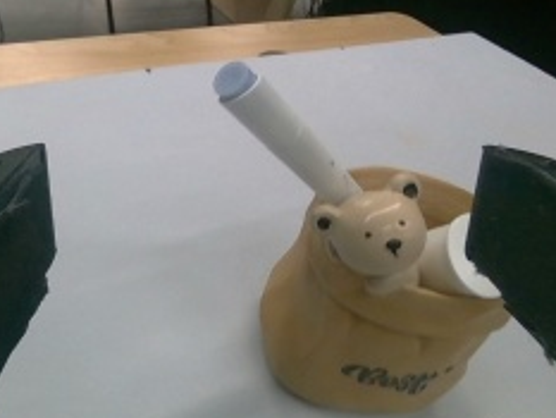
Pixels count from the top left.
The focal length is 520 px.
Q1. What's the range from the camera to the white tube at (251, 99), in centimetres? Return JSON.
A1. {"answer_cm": 13.2}

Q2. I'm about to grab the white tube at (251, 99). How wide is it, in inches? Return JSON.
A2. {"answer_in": 0.5}

